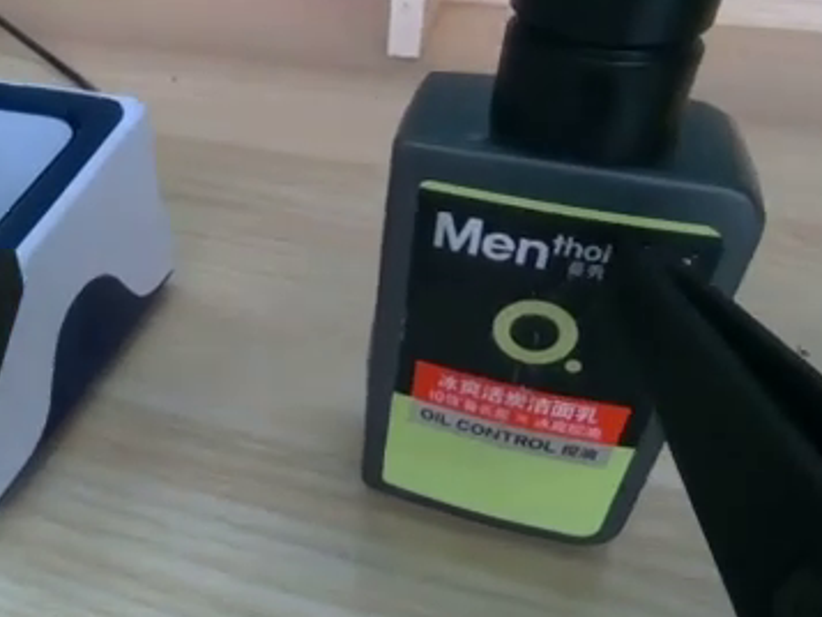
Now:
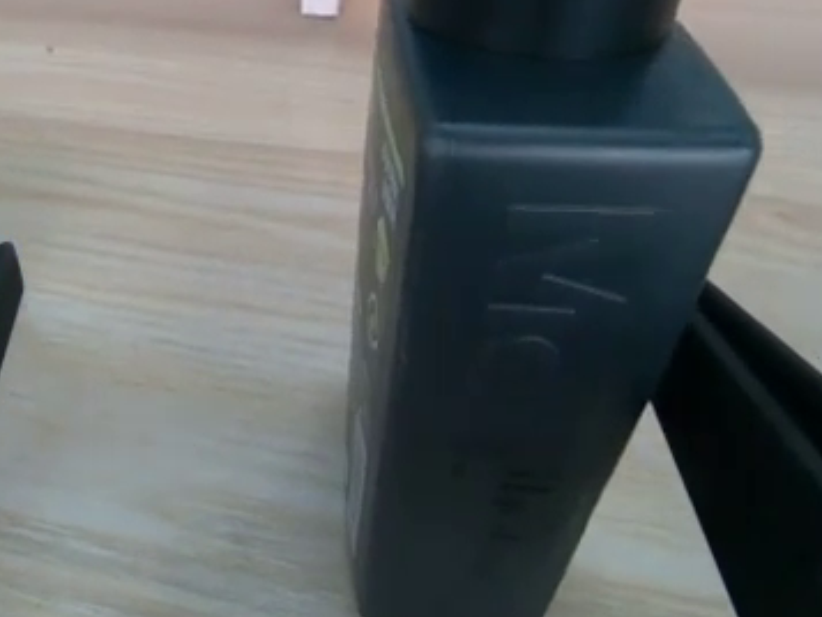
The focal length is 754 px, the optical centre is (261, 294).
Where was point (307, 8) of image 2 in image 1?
[392, 50]
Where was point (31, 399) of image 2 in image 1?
[194, 348]
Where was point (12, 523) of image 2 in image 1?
[192, 432]
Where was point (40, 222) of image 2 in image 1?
[185, 218]
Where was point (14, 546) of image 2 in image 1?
[196, 447]
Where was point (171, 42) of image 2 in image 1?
[276, 75]
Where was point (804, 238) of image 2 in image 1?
[813, 251]
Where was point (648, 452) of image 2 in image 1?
hidden
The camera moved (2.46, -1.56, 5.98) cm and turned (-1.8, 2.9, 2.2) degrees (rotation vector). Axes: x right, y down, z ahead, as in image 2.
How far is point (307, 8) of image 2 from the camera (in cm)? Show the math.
Match in image 1: (392, 50)
Lens distortion: small
With the camera's turn undone = (392, 50) rotated by (1.8, -2.9, -2.2) degrees = (344, 21)
Shift in x = 344 - 307 = 37 px
Pixels from centre = 344 - 261 = 83 px
Depth = (focal length × move right - pixels from centre × move ahead) / shift = (754 × 2.46 - 83 × 5.98) / 37 = (1854.84 - 496.34) / 37 = 1358.5 / 37 = 36.7 cm
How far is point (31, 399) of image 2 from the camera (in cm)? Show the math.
Match in image 1: (194, 348)
Lens distortion: small
With the camera's turn undone = (194, 348) rotated by (1.8, -2.9, -2.2) degrees = (157, 328)
Shift in x = 157 - 31 = 126 px
Pixels from centre = 157 - 261 = -104 px
Depth = (focal length × move right - pixels from centre × move ahead) / shift = (754 × 2.46 - (-104) × 5.98) / 126 = (1854.84 - (-621.92)) / 126 = 2476.76 / 126 = 19.7 cm
